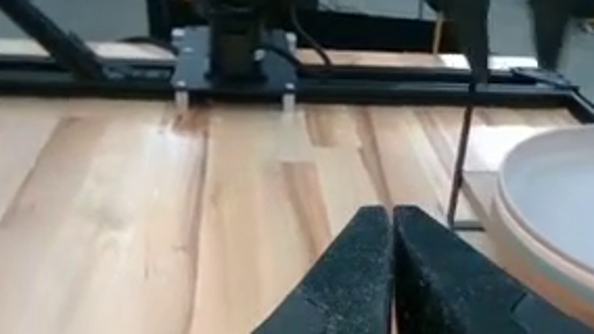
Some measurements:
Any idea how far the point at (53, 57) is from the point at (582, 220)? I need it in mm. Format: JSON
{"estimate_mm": 550}
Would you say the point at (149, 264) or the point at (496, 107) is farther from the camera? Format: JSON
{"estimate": "point at (496, 107)"}
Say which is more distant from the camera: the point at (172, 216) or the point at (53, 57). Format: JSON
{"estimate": "point at (53, 57)"}
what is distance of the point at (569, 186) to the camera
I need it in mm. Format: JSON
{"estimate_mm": 442}
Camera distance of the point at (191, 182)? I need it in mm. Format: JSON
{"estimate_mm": 547}
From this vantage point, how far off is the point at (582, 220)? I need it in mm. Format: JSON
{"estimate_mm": 424}
